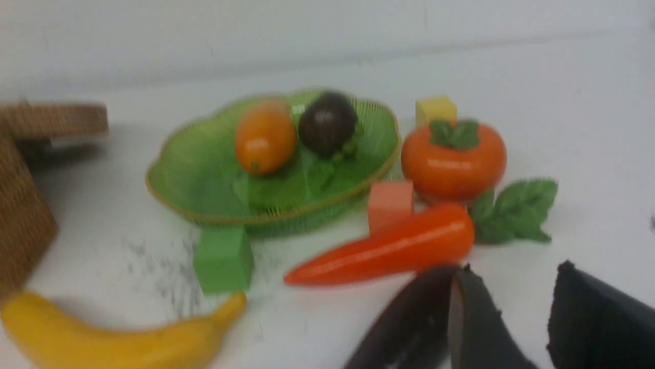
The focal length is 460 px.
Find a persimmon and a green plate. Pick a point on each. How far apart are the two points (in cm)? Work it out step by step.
Persimmon: at (453, 155), depth ≈ 37.2 cm
Green plate: at (285, 203), depth ≈ 44.4 cm
Difference across the image ≈ 14.9 cm
Depth difference = 44.4 − 37.2 = 7.2 cm
Distance = √(difference across the image² + depth difference²) = √(14.9² + 7.2²) = 16.5 cm
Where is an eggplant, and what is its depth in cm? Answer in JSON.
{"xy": [403, 344], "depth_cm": 25.6}
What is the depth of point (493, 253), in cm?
35.7
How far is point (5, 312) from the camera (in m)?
0.32
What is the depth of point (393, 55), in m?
0.71
